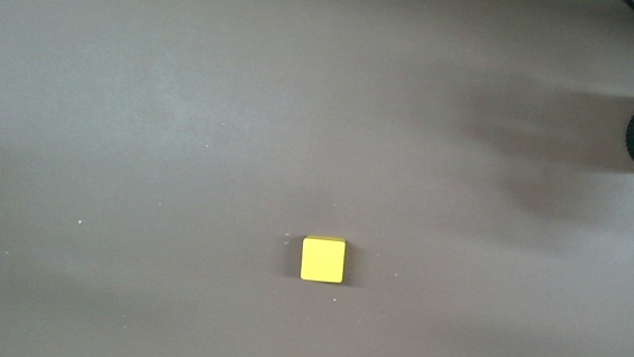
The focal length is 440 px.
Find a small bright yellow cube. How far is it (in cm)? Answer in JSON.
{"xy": [322, 253], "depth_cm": 51.6}
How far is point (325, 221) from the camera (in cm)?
56.2
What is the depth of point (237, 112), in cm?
54.5
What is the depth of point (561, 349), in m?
0.588
